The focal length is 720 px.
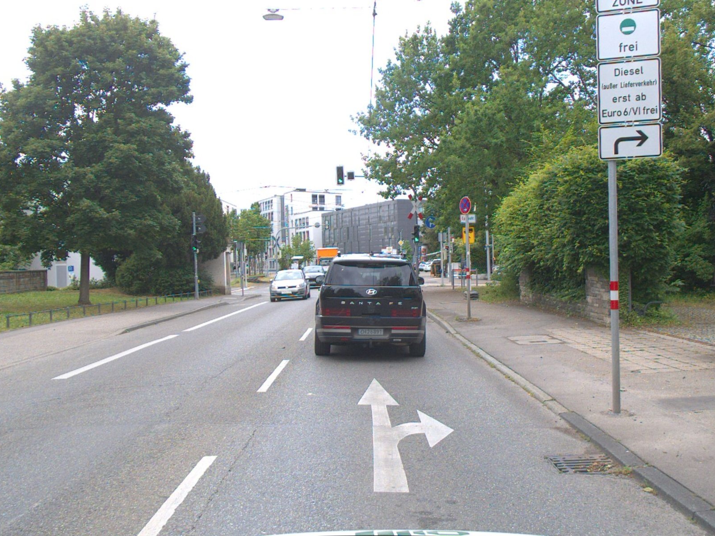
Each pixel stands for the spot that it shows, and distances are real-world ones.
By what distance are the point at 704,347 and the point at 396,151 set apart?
22.1 meters

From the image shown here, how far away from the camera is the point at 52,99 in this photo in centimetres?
2734

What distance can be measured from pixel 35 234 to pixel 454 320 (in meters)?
18.0

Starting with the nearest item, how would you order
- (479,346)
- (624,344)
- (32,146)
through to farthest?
1. (624,344)
2. (479,346)
3. (32,146)

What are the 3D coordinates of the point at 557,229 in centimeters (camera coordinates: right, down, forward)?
(461, -84, 1656)

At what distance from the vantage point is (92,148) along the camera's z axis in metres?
27.9

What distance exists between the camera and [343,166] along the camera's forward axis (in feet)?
121

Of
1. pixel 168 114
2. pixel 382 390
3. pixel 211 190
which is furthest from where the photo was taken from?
pixel 211 190

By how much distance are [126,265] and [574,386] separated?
3641 centimetres

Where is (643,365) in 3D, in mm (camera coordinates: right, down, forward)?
(4065, 1319, 10180)

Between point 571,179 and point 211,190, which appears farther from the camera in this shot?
point 211,190

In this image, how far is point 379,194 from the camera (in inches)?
1388

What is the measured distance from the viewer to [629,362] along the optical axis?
34.7ft

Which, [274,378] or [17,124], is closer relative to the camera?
[274,378]

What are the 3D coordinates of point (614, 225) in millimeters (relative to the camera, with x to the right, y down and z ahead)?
(5399, -846, 15022)

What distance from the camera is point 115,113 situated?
30.4m

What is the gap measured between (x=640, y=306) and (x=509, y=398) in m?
8.29

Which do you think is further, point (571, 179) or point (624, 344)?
point (571, 179)

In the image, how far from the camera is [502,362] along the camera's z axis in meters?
11.3

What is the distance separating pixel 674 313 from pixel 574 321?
2.18 m

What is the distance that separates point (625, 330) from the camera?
48.4ft

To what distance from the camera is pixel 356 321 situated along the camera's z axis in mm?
11118

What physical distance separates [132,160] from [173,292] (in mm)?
15188
